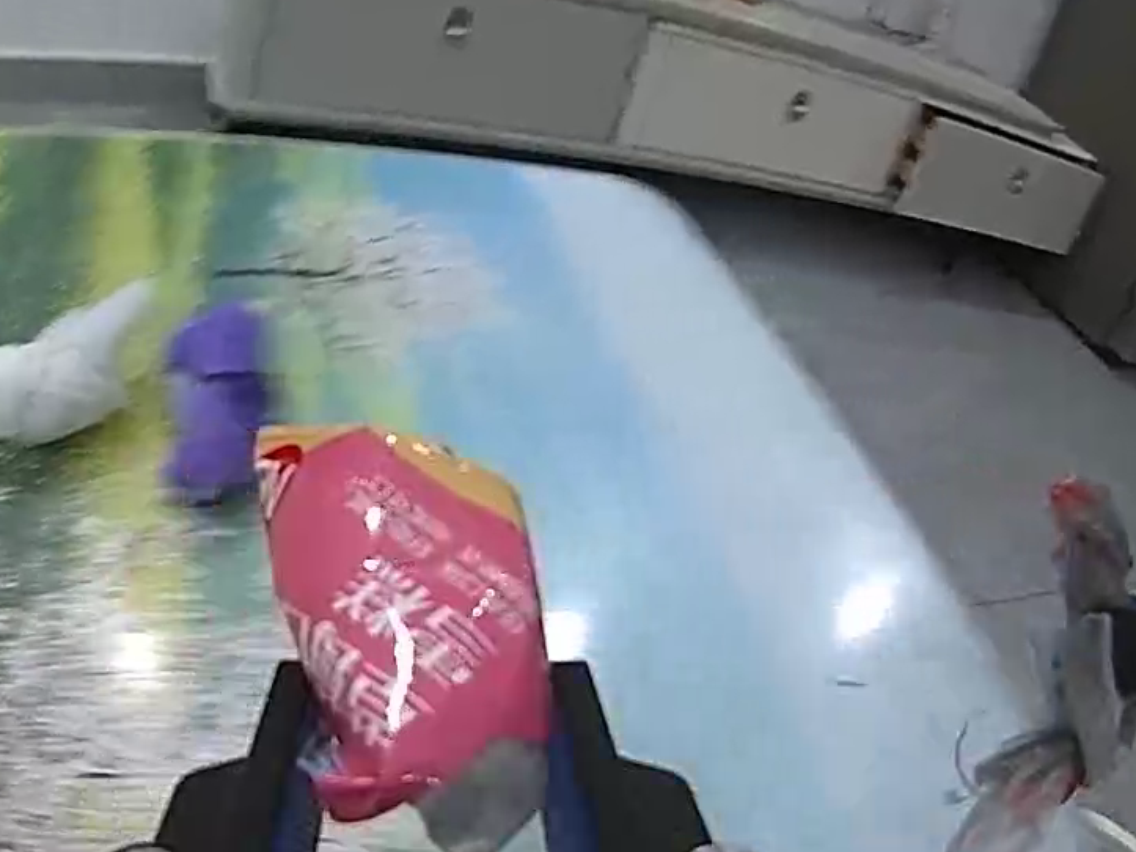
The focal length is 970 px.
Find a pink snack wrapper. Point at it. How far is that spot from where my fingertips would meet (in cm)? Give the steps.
Where the fingertips would meet: pixel (433, 685), depth ~ 13.1 cm
Pink snack wrapper: pixel (399, 550), depth ~ 11.3 cm
Forward = object depth - fingertip depth = 11.3 - 13.1 = -1.8 cm
Right of the fingertips ~ -0.4 cm
Down from the fingertips ~ -2.1 cm
Distance = sqrt(forward**2 + right**2 + down**2) = sqrt((-1.8)**2 + (-0.4)**2 + (-2.1)**2) = 2.8 cm
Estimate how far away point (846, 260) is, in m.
1.747
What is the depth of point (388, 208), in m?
0.446
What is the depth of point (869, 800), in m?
0.244
